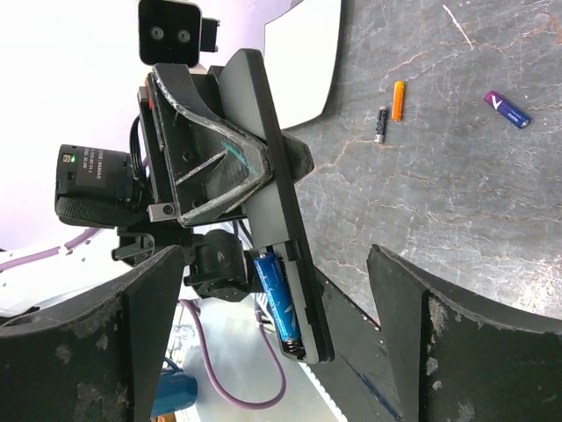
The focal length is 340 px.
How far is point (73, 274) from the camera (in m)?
0.347
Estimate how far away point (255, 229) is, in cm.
17.5
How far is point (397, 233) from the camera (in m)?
0.368
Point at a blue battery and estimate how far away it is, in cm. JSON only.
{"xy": [278, 294], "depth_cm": 16.1}
